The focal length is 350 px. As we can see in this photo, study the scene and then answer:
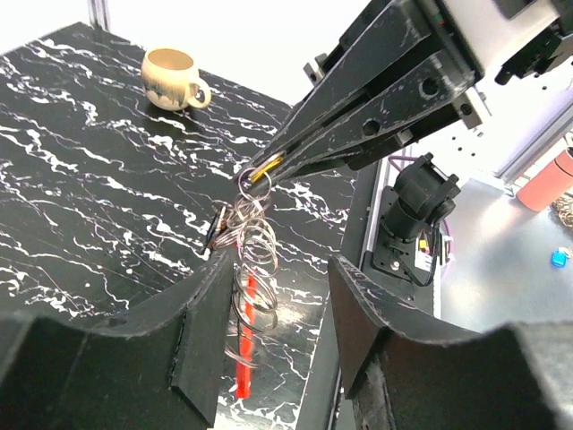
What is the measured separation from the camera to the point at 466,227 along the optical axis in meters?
0.669

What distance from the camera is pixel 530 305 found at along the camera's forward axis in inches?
22.87

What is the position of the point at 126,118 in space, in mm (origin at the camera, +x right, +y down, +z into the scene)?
(-288, -178, 620)

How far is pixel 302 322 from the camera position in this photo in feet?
1.514

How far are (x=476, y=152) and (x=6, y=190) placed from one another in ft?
2.107

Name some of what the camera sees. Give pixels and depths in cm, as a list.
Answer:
- mug (170,76): 59.2 cm

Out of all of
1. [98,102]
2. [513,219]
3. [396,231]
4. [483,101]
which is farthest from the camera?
[513,219]

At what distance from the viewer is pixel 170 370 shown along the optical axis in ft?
0.241

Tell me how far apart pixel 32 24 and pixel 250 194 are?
2.571 feet

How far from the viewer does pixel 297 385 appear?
0.410m

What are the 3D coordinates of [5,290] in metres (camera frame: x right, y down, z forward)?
(-0.321, 0.082, 0.393)

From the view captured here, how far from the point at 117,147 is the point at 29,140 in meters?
0.125

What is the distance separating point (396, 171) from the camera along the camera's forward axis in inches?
28.48

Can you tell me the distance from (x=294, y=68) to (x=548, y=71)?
594 millimetres

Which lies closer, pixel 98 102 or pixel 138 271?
pixel 138 271

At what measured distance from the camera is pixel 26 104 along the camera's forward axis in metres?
0.580

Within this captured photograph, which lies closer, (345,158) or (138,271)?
(345,158)

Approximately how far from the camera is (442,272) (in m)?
0.581
